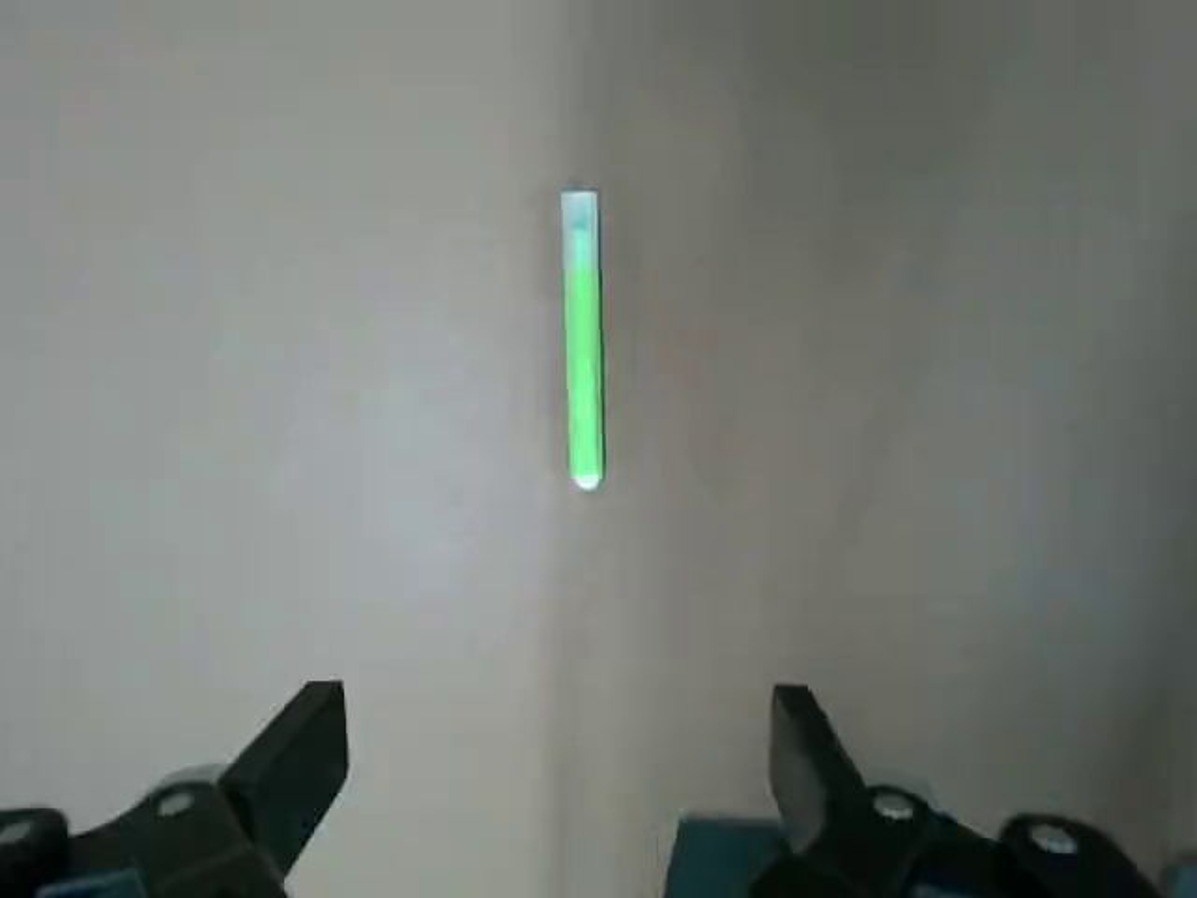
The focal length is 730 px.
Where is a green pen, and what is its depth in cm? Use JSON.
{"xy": [580, 204], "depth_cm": 31.6}
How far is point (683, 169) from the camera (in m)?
0.312
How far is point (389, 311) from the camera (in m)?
0.329
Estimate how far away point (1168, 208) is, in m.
0.317
